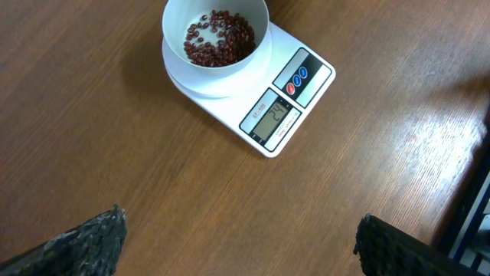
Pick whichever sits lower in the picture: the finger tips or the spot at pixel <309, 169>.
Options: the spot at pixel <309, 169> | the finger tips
the finger tips
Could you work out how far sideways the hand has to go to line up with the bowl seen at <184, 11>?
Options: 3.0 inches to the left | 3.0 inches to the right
3.0 inches to the left
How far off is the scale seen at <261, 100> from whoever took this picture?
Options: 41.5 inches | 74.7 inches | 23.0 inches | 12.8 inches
12.8 inches
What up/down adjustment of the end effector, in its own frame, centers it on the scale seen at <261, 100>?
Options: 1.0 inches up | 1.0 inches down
1.0 inches down
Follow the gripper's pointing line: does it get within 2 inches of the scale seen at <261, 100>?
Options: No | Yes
Yes
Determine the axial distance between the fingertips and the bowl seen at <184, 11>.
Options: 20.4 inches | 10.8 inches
10.8 inches
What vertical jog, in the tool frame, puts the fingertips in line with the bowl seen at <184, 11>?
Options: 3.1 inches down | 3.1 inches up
3.1 inches up
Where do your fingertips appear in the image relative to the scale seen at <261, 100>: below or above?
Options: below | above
below
